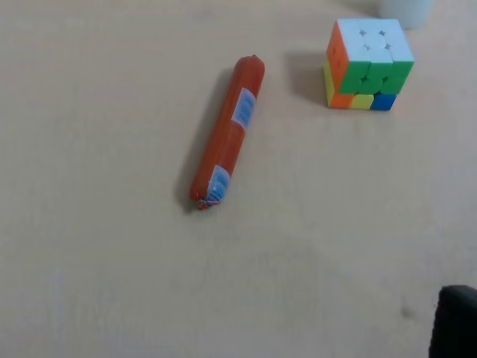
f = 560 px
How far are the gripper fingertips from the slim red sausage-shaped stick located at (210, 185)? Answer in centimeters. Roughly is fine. Approximately 30 cm.
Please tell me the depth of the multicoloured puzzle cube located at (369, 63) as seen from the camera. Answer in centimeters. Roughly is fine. Approximately 46 cm.
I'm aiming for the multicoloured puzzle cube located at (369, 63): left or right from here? Right.
